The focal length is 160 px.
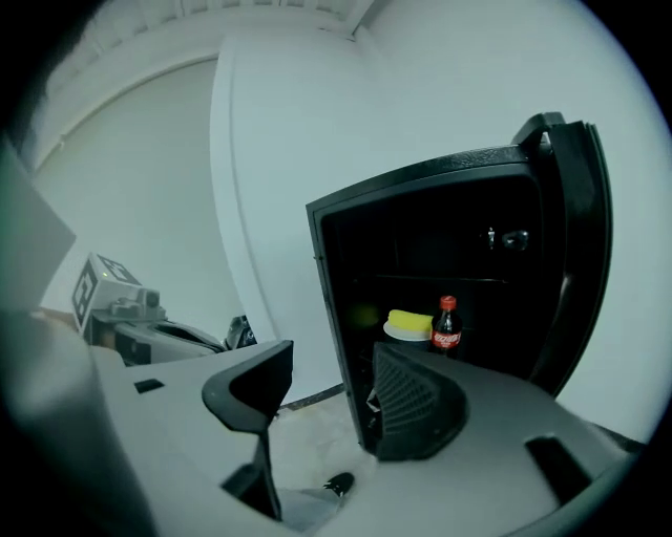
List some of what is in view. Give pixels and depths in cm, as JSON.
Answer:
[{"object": "yellow-topped bowl", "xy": [410, 324], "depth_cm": 42.2}]

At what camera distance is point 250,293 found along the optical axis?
2.092ft

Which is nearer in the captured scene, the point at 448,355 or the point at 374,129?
the point at 448,355

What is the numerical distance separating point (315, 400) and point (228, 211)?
3.776 ft

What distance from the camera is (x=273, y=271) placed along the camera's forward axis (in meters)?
0.66

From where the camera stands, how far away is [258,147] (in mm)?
566

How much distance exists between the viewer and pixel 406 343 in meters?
0.38

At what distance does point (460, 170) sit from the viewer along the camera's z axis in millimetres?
131

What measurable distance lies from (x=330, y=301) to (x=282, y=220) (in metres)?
0.47

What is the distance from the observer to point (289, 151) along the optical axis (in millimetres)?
615

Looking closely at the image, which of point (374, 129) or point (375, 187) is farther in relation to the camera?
point (374, 129)

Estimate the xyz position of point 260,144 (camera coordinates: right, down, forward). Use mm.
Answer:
(-342, -553, 566)

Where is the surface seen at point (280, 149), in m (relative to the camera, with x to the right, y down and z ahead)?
(-0.255, -0.535, 0.601)

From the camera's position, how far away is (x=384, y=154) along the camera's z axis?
2.562ft

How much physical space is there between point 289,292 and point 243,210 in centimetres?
40.9

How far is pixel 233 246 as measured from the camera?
23.30 inches

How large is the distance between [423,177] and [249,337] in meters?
0.89

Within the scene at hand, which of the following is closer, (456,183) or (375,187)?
(456,183)
